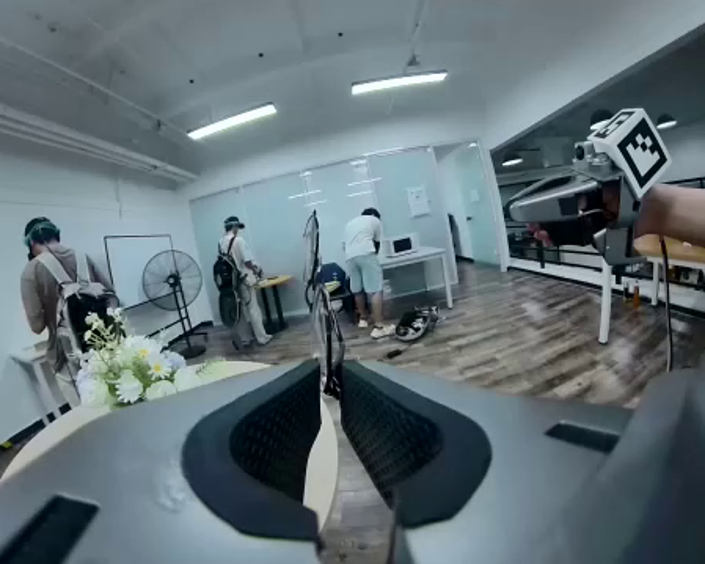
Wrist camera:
Query: which is nearer, the spot at pixel [203, 189] or the spot at pixel [231, 95]
Result: the spot at pixel [231, 95]
Query: how far is it the spot at pixel [299, 336] to the spot at pixel [231, 95]
A rough figure will do. Spell it out.
Result: three hundred fifty-eight centimetres
Query: What depth does the camera see the spot at pixel [267, 121] at? A rough figure will do. Spell it out.
Result: three hundred twenty-four centimetres
Query: Does the camera see the spot at pixel [244, 250] from a shorter distance than the spot at pixel [299, 336]? Answer yes or no.
Result: yes
Query: Looking at this photo, what's the depth of the spot at pixel [236, 106]? A rough figure will do. Spell it out.
Result: two hundred seventy-seven centimetres
